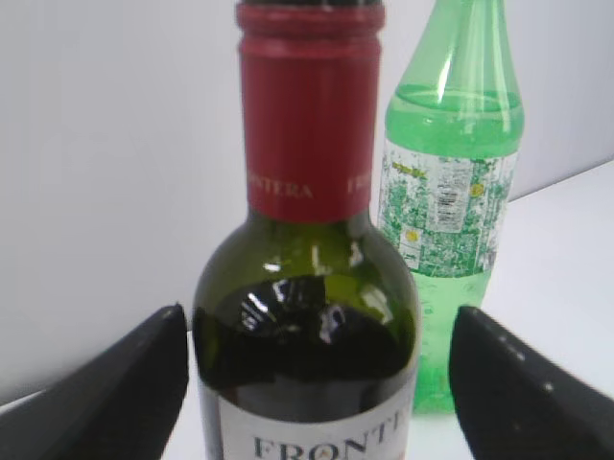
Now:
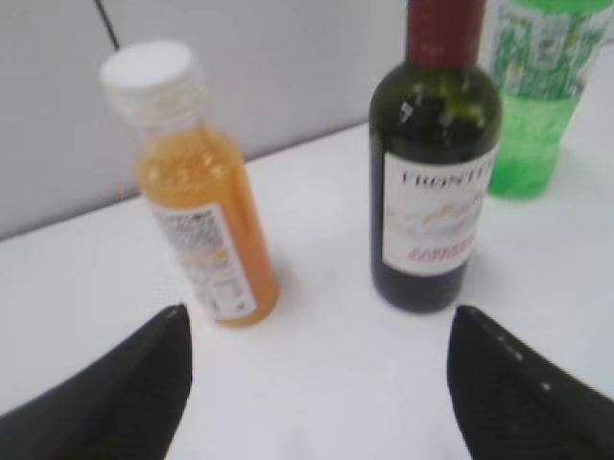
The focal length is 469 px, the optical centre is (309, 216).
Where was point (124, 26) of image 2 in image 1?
out of view
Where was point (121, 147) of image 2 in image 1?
out of view
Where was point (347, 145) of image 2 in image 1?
hidden
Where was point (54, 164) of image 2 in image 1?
out of view
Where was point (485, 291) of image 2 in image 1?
out of view
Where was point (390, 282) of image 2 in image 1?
out of view
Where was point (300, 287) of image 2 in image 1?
out of view
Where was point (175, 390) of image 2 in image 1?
on the gripper
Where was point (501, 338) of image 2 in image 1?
on the gripper
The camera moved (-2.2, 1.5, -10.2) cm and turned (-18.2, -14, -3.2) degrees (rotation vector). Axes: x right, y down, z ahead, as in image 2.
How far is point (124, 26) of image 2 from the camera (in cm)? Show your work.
In image 1: out of view, so can't triangulate
Estimated depth ≈ 34.2 cm
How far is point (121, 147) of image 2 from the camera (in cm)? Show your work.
In image 1: out of view, so can't triangulate
Estimated depth ≈ 40.3 cm
